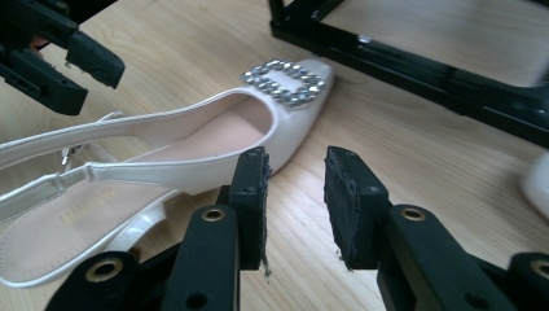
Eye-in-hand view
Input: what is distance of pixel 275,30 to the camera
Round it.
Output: I'd estimate 29 cm.
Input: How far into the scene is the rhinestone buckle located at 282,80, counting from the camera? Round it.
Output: Approximately 20 cm.
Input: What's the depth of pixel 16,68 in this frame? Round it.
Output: Close to 16 cm.
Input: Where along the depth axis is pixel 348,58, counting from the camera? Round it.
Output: Estimated at 25 cm.
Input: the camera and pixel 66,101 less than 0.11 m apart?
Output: no
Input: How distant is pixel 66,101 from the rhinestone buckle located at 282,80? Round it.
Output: roughly 14 cm
